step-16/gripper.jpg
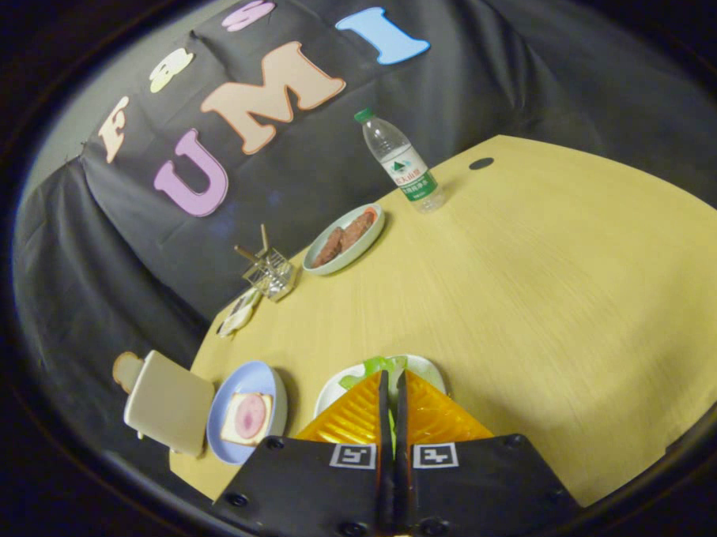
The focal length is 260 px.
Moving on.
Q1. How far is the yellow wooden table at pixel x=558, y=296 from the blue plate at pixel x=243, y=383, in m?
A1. 0.478 metres

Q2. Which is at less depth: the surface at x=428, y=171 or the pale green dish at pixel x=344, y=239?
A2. the surface at x=428, y=171

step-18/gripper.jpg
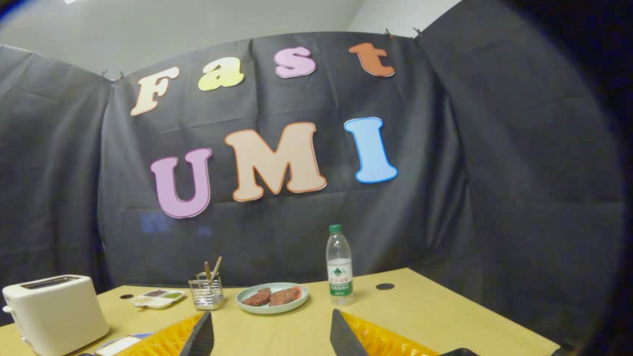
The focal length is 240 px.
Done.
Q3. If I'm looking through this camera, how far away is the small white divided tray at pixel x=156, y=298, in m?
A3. 0.576 metres

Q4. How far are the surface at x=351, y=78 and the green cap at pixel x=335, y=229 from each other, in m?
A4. 0.883 metres

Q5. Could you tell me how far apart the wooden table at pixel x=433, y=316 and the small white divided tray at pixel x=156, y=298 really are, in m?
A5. 0.821 metres

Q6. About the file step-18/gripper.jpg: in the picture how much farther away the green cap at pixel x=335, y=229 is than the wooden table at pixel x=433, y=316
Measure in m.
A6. 0.208 metres

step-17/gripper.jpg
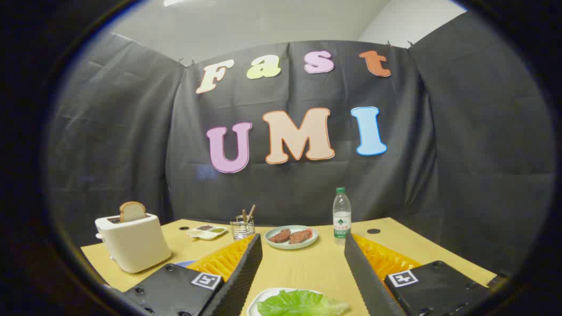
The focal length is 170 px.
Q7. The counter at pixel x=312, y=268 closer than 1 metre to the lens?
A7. yes

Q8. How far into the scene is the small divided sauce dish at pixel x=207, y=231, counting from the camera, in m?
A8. 0.725 metres

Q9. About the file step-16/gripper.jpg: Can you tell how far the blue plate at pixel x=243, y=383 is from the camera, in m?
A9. 0.383 metres

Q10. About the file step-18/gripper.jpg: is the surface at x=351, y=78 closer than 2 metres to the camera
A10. yes

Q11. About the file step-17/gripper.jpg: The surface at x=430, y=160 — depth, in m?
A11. 0.733 metres

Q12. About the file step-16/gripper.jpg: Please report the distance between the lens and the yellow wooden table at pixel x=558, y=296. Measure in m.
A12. 0.176 metres

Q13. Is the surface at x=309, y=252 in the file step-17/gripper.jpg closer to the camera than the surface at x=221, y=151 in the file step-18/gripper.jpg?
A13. yes

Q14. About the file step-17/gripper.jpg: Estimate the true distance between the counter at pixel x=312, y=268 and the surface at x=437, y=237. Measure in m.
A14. 0.907 metres

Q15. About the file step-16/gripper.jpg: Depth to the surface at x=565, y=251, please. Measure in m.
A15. 0.201 metres

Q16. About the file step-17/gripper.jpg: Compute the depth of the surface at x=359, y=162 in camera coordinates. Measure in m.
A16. 0.883 metres

